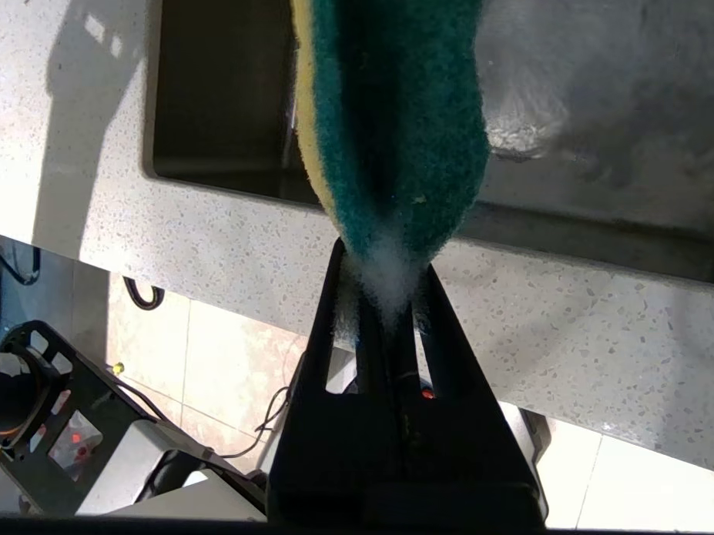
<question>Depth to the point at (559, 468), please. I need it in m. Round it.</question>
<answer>About 1.15 meters</answer>
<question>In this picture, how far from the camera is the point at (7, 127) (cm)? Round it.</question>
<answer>About 53 centimeters</answer>
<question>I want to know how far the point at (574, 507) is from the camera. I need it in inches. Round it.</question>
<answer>About 45 inches</answer>
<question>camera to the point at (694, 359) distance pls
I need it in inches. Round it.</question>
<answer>About 11 inches</answer>
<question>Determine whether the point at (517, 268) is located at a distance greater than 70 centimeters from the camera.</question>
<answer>No</answer>
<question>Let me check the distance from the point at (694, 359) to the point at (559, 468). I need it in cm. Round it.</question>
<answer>About 99 centimeters</answer>
